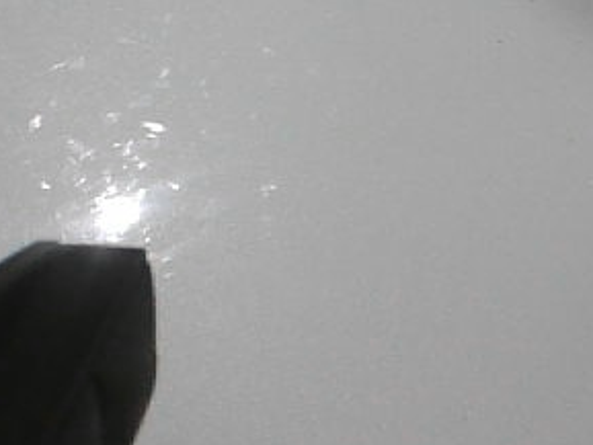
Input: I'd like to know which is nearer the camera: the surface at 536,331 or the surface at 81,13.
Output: surface at 536,331
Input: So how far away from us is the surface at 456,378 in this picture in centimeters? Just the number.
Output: 36
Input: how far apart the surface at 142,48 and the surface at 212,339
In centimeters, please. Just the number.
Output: 14
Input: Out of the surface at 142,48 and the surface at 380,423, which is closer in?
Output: surface at 380,423
